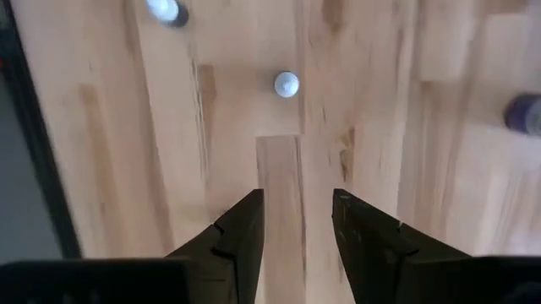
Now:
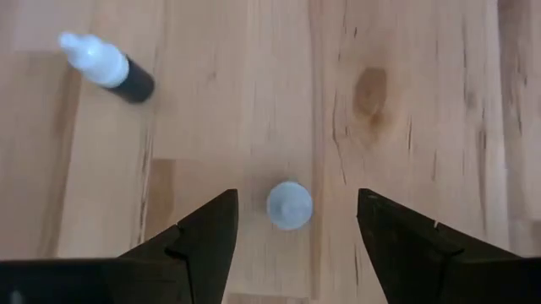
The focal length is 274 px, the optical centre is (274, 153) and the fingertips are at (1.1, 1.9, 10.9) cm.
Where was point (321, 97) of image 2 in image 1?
[300, 14]
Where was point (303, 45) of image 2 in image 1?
out of view
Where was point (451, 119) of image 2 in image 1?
[383, 20]
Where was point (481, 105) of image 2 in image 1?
[402, 10]
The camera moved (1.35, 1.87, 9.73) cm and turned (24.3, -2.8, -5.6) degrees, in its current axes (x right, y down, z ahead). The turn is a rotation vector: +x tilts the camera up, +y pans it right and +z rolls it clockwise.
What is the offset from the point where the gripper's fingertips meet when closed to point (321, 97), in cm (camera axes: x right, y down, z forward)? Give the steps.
Same point in image 1: (300, 14)
Lens distortion: small
Corrected for the turn = (300, 14) rotated by (-24.3, 2.8, 5.6) degrees = (317, 143)
Shift in y = 143 - 97 = 46 px
Pixels from centre = 143 - 153 = -10 px
Depth = (focal length × move down - pixels from centre × move ahead) / shift = (274 × 1.87 - (-10) × 9.73) / 46 = (512.38 - (-97.3)) / 46 = 609.68 / 46 = 13.3 cm
Right of the camera = (x - centre x) × depth / focal length = (321 - 274) × 13.3 / 274 = 2.3 cm
Down from the camera = (y - centre y) × depth / focal length = (97 - 153) × 13.3 / 274 = -2.7 cm
From the fingertips = (right, down, depth) - fingertips = (2.3, -2.7, 13.3) - (1.1, 1.9, 10.9) = (1.2, -4.6, 2.4) cm
If I closed now, would that point be between the fingertips? no
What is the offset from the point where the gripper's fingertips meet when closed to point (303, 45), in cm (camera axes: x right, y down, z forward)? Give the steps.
Same point in image 1: out of view, so can't triangulate
Estimated depth ≈ 14.4 cm
Right of the camera = (x - centre x) × depth / focal length = (303 - 274) × 14.4 / 274 = 1.5 cm
Down from the camera = (y - centre y) × depth / focal length = (45 - 153) × 14.4 / 274 = -5.7 cm
From the fingertips = (right, down, depth) - fingertips = (1.5, -5.7, 14.4) - (1.1, 1.9, 10.9) = (0.4, -7.6, 3.5) cm
If I closed now, would that point be between the fingertips? no
